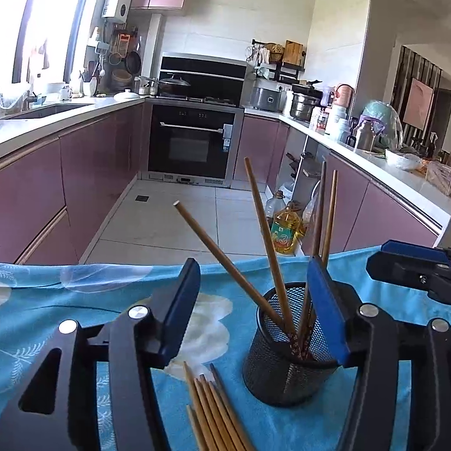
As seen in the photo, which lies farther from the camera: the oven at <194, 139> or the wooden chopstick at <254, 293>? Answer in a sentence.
It's the oven.
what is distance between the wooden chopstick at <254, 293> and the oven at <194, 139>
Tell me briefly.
About 2220 mm.
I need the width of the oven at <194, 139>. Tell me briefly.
Around 833 mm, I'd say.
